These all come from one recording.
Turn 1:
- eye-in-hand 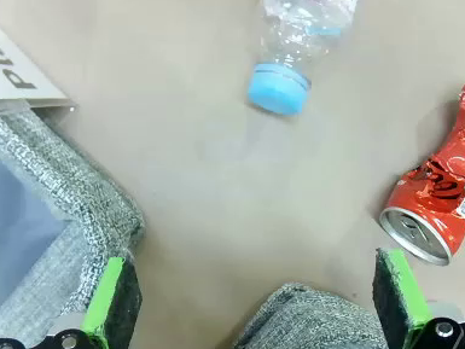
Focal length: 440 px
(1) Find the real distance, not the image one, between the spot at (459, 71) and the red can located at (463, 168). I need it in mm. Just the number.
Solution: 86
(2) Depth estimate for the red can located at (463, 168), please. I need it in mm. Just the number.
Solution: 239
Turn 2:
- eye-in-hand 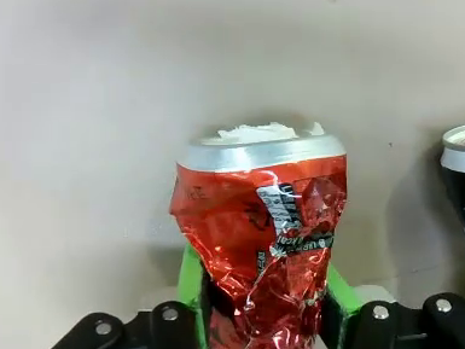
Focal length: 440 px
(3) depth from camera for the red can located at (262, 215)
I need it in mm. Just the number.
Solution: 117
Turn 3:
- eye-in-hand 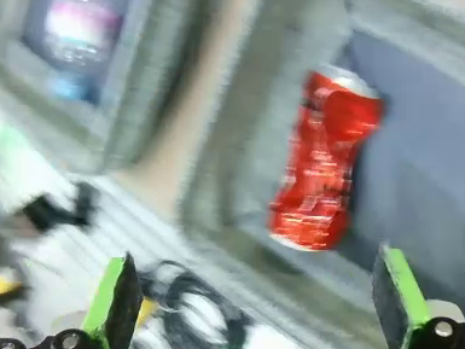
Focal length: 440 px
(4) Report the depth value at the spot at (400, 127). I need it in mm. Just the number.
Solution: 298
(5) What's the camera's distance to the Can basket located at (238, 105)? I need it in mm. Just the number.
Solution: 306
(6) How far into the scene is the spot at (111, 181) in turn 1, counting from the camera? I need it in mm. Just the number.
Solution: 248
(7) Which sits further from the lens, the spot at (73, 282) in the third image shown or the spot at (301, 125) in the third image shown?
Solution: spot at (73, 282) in the third image shown
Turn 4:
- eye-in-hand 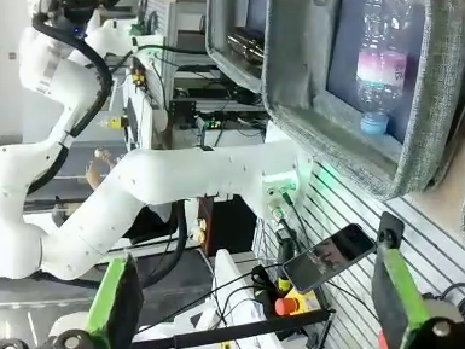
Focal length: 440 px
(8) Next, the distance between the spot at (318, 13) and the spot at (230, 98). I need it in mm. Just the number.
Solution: 1904
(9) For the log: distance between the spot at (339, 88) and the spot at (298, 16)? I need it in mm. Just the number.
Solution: 118
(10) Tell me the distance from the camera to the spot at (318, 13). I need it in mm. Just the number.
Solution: 584
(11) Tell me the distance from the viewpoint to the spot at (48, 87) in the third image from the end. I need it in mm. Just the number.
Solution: 156
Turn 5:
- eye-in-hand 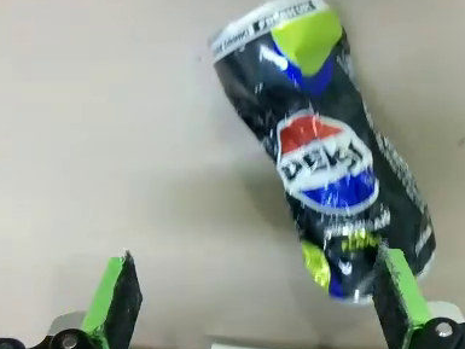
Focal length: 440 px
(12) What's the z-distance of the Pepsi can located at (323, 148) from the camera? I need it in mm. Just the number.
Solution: 170
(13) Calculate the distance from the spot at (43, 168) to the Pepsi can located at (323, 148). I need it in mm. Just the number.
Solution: 171
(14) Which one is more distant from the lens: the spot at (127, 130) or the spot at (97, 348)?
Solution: spot at (127, 130)
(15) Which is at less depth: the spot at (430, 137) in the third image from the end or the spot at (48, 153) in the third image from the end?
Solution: spot at (430, 137) in the third image from the end
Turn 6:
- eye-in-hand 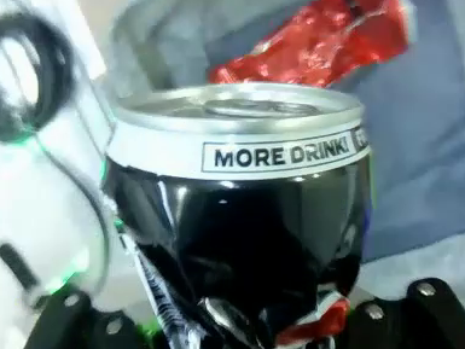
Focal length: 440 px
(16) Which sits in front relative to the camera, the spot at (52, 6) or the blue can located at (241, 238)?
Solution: blue can located at (241, 238)
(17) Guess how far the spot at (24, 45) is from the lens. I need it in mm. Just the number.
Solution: 426
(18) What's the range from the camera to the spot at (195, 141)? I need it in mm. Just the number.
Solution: 89
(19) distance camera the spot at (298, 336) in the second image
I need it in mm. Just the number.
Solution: 125
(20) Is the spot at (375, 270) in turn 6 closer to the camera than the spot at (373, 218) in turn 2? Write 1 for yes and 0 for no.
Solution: 0
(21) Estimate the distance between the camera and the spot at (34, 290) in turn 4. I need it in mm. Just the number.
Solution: 3237
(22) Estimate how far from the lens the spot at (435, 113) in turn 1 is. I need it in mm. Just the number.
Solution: 277
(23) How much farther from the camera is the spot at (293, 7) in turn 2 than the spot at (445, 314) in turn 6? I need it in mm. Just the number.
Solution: 59
